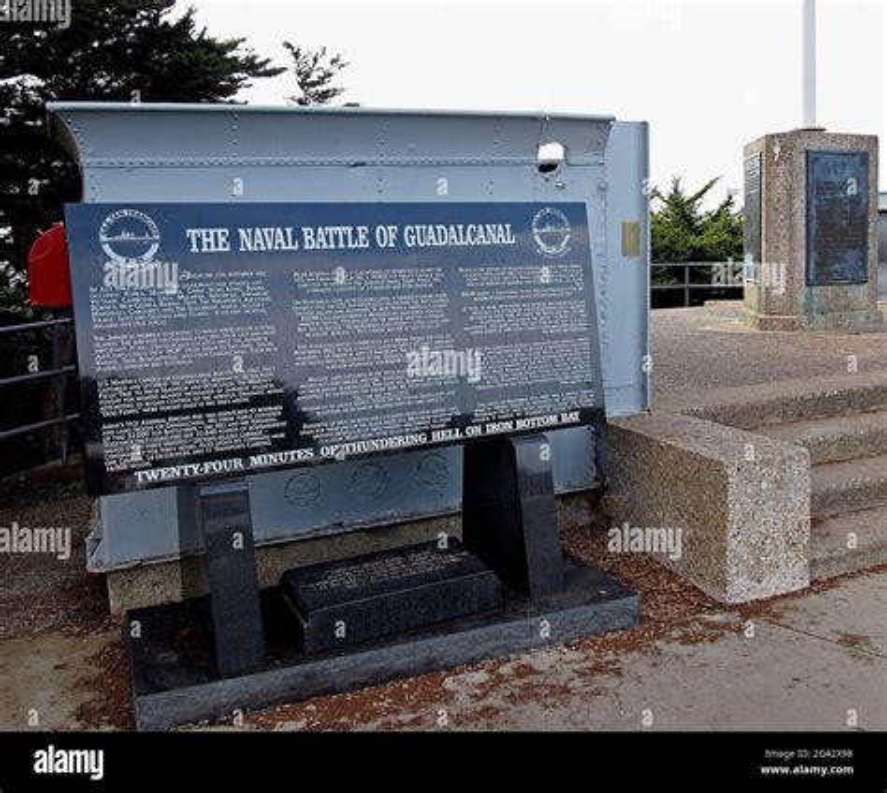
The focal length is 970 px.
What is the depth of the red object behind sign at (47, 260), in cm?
410.2
